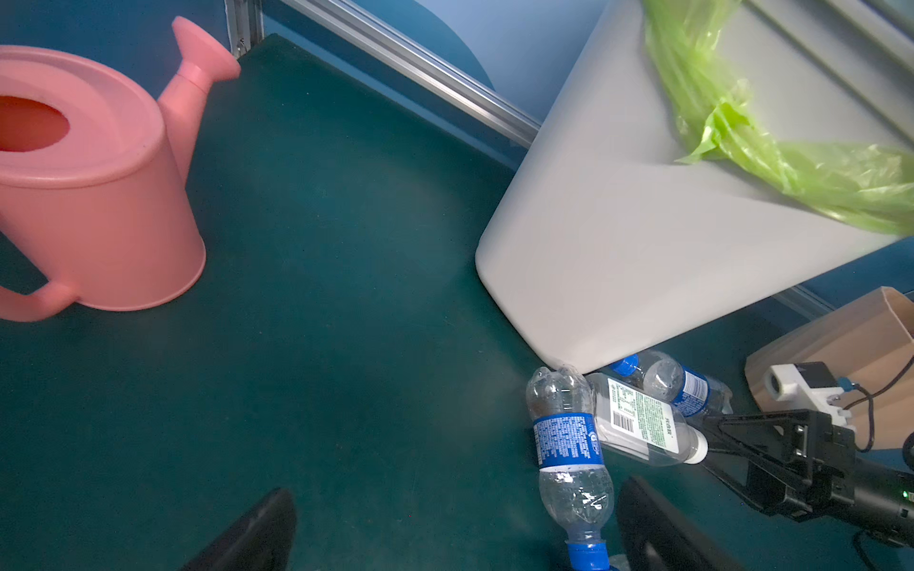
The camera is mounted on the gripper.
In the camera image, does the white label at [642, 415] fail to be on the gripper's left? -> Yes.
In a camera coordinate system whose z axis points into the scene, would the white label at [642, 415] sit at a higher z than the pink watering can at [96, 147]? -> Yes.
Would the white label at [642, 415] take up more of the picture if it were relocated to the pink watering can at [96, 147]'s position? -> Yes.
Which direction in the picture, right or left, would the pink watering can at [96, 147] travel if it were pushed directly away from the gripper? -> Left.
Suppose the robot picks up the pink watering can at [96, 147], then the blue-capped bottle at [576, 482]. Which way does its hand move between the picks, right or left? -> Right.
